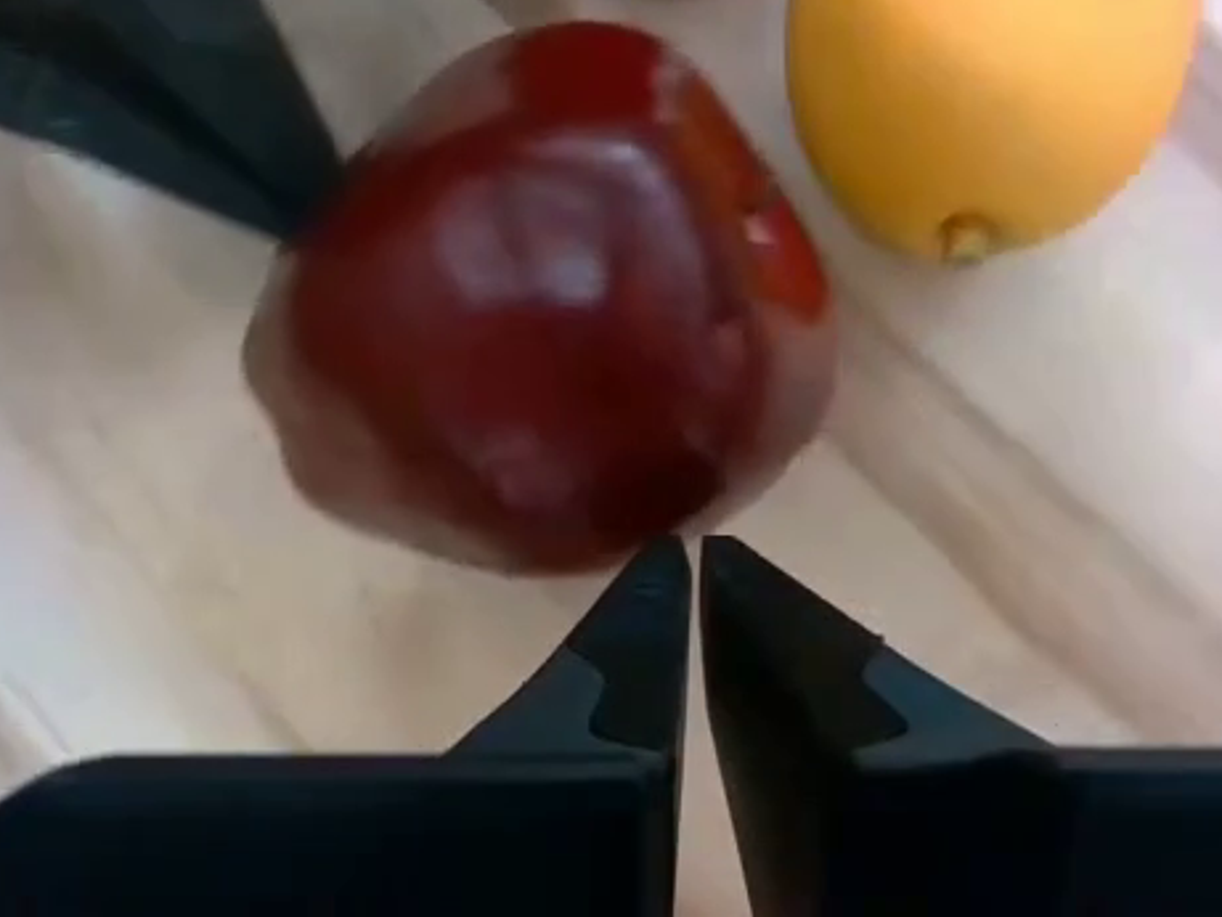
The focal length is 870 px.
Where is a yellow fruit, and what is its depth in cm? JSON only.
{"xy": [987, 72], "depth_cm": 10.8}
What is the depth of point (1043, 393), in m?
0.155
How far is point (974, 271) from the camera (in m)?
0.157
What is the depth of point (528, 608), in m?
0.169
